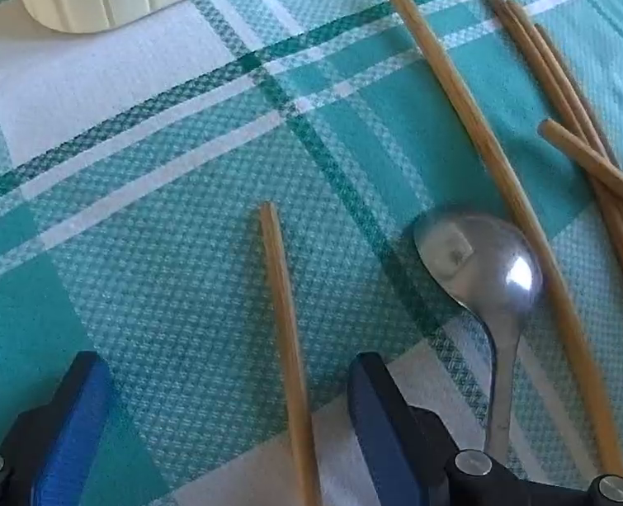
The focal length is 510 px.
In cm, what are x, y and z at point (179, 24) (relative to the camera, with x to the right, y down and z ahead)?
(-4.1, -7.5, 15.1)

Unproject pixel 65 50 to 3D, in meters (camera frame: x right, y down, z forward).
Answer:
(-0.078, -0.066, 0.142)

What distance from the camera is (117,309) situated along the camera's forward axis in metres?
0.12

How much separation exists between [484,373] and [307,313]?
51 mm

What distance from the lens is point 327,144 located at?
143 mm

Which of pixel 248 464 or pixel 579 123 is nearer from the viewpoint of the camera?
pixel 248 464

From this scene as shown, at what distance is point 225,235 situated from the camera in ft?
0.43

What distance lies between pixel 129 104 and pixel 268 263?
64 millimetres

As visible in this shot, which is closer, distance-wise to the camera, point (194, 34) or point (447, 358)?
point (447, 358)

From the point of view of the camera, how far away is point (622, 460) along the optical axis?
0.407ft

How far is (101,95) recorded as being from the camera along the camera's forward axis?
138 mm

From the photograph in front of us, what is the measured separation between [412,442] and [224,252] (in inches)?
2.67

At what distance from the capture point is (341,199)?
0.14 metres

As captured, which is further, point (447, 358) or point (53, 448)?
point (447, 358)

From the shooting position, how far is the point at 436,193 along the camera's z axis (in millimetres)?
144

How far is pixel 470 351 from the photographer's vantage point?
0.429 ft

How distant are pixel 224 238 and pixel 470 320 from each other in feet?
0.23
